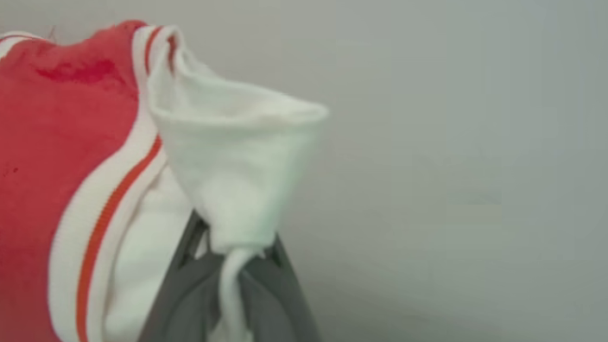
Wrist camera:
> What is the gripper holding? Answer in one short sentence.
The gripper is holding a piece of white fabric.
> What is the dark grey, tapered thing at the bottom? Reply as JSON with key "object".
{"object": "gripper"}
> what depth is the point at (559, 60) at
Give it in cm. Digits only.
30.4
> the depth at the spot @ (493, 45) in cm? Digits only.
30.0
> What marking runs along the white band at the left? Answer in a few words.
a thin orange-red stripe
